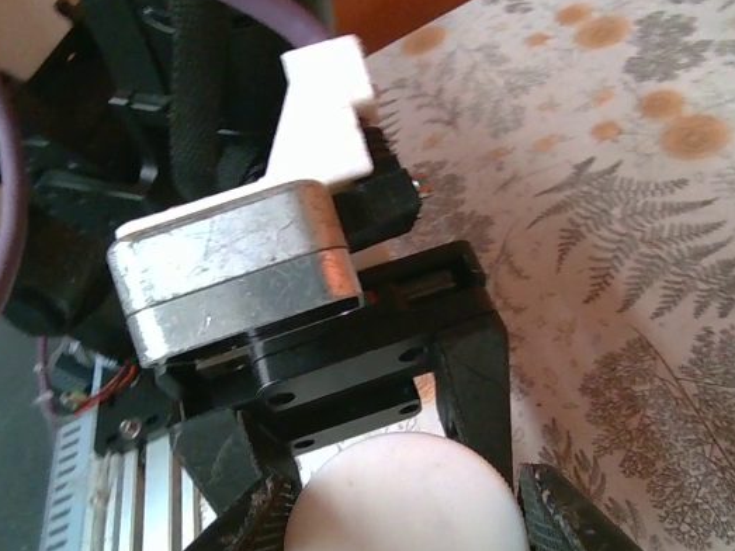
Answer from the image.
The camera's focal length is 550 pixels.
To line up with the patterned cloth @ (x=624, y=132), should the gripper head left or head right? Answer in JSON.
Answer:
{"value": "right"}
Would the gripper fingertips overshoot the patterned cloth @ (x=624, y=132) given a forward move of 70 cm? Answer in JSON.
Answer:
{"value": true}
